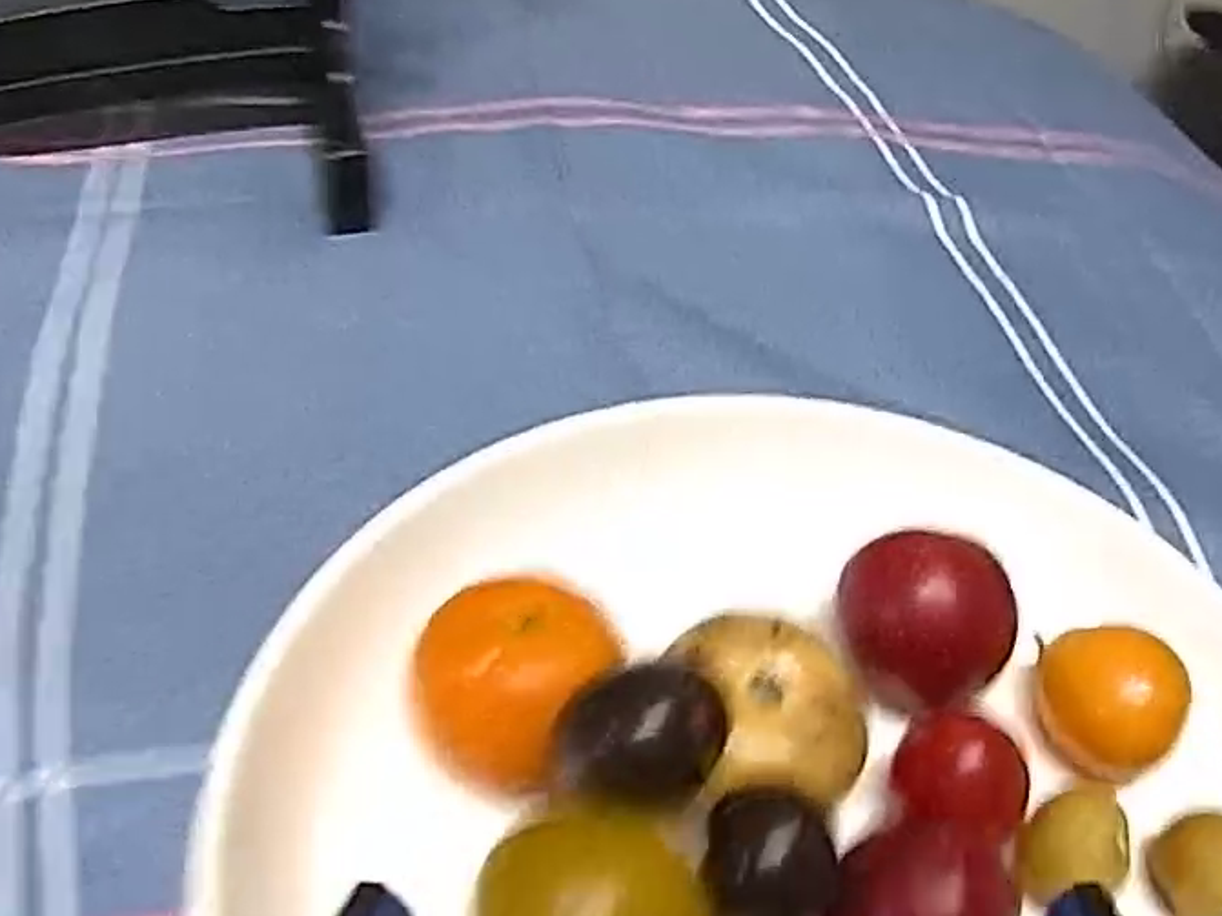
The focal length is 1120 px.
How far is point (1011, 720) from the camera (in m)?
0.264
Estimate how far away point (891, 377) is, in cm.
34.0
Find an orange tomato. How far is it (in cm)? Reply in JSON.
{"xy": [505, 654], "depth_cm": 20.6}
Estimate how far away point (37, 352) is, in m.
0.282
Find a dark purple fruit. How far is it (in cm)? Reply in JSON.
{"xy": [769, 851], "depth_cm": 18.6}
